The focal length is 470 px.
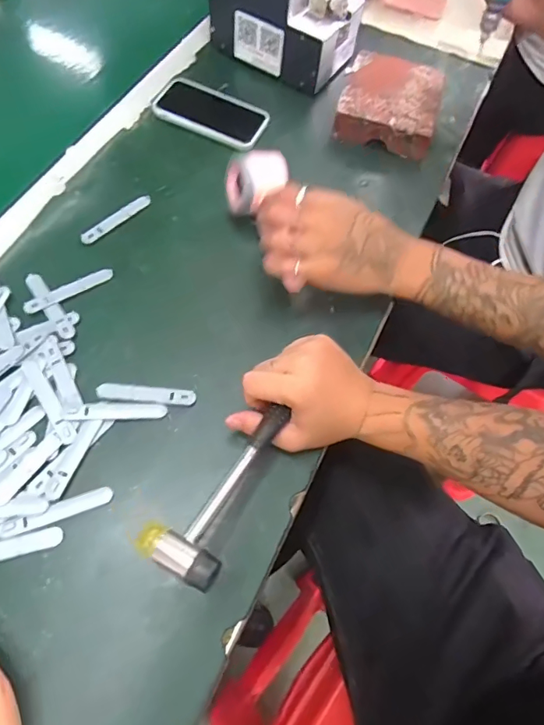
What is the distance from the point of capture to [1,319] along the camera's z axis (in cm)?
47.7

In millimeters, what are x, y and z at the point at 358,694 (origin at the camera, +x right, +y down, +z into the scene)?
(89, 339, 480)

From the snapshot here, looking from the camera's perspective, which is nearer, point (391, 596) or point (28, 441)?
point (28, 441)

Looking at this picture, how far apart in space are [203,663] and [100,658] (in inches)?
3.16

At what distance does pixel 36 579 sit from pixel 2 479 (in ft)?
0.30

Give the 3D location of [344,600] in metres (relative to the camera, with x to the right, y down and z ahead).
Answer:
(0.080, 0.261, 0.516)

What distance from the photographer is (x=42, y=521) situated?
40.1 centimetres

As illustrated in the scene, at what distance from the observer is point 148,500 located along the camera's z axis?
42.3cm

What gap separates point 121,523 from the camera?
1.342ft

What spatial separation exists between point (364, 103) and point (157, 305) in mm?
385

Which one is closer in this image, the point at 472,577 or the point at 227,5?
the point at 472,577

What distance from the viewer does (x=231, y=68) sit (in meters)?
0.70

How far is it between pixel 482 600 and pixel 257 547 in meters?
0.22

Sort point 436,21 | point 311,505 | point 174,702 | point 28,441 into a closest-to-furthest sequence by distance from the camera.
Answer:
point 174,702 < point 28,441 < point 311,505 < point 436,21

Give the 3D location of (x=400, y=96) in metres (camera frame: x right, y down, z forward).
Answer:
(0.171, -0.355, 0.626)

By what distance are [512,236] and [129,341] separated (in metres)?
0.56

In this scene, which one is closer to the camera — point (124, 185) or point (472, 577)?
point (472, 577)

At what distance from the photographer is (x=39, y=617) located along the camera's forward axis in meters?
0.38

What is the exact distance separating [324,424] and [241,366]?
0.12 m

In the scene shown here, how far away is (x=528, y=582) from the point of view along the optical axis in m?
0.48

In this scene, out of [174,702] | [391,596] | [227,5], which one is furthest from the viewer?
[227,5]

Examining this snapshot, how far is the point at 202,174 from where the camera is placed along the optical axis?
0.58m

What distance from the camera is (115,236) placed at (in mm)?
538
